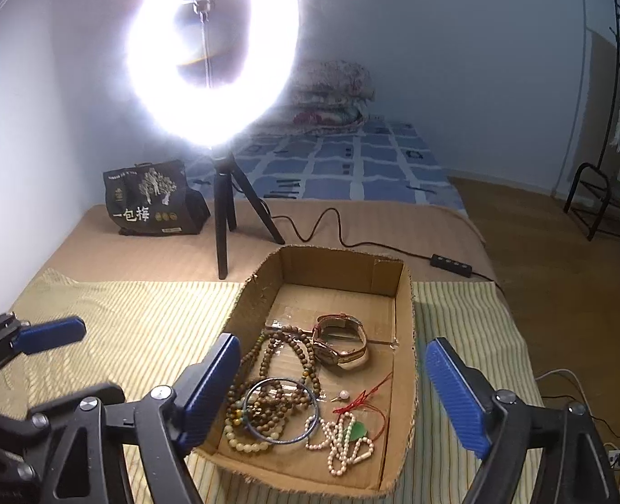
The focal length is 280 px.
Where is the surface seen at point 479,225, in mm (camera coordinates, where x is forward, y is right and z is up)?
(1131, 794, 129)

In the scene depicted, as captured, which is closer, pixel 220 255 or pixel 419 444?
pixel 419 444

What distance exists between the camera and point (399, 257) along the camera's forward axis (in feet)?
1.409

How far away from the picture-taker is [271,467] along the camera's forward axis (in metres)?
0.193

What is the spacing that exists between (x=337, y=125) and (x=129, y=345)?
1.045m

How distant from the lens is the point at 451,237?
47.0cm

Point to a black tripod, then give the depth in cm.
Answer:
(224, 209), 39.6 cm

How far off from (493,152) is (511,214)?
0.480 metres

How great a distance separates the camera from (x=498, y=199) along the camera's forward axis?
4.417 ft

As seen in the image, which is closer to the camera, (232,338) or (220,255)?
(232,338)

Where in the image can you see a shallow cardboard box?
(255,291)

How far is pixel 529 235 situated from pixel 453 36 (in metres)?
1.162

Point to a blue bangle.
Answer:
(312, 427)

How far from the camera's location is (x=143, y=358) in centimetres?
29.3

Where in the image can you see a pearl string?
(341,445)

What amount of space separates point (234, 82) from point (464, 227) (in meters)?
0.481

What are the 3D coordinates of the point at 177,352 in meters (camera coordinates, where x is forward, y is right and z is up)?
(0.303, -0.167, -0.123)

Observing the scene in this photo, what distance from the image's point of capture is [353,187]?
2.182ft

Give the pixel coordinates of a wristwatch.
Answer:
[341, 345]

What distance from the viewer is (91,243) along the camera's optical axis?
51.5cm

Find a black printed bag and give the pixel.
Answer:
(151, 200)

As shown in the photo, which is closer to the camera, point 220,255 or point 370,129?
point 220,255

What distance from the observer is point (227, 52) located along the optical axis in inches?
10.00
